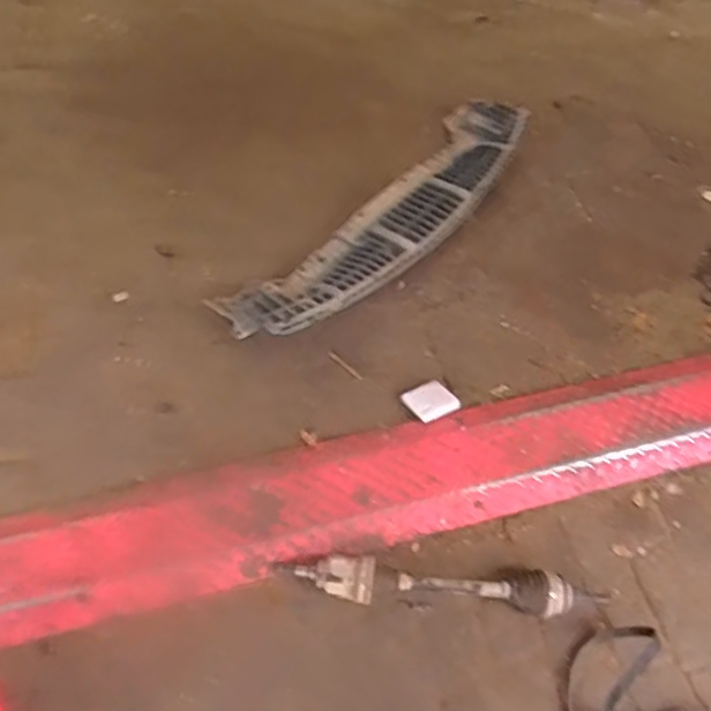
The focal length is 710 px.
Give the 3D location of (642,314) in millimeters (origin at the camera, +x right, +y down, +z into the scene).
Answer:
(700, -100, 1722)

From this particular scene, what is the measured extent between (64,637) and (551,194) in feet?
5.123

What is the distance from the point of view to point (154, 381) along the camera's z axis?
1.683 m

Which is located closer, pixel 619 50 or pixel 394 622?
pixel 394 622

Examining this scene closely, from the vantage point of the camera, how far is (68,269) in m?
1.846

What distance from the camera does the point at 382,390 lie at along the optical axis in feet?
5.406

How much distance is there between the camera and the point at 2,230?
191.4 cm

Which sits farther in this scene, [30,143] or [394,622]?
[30,143]

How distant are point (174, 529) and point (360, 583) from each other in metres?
0.393

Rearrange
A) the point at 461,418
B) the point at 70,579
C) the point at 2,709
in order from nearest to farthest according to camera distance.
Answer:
1. the point at 2,709
2. the point at 70,579
3. the point at 461,418

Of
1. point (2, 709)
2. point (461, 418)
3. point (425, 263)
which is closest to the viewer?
point (2, 709)

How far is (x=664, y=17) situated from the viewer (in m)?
2.277

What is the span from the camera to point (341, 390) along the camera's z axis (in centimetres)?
166.0

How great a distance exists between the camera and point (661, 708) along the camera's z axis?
125.9cm

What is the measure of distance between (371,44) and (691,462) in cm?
159.3

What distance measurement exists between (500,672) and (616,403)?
626 mm

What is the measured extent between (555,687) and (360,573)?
40.9 centimetres

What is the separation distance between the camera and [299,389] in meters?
1.669

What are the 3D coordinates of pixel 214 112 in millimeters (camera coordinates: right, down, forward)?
(-423, -727, 2111)

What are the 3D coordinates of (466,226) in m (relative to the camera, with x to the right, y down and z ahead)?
(0.299, -0.345, 1.892)

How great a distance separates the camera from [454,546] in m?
1.437

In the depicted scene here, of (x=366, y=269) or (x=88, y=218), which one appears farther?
(x=88, y=218)

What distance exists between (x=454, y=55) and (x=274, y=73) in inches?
22.69
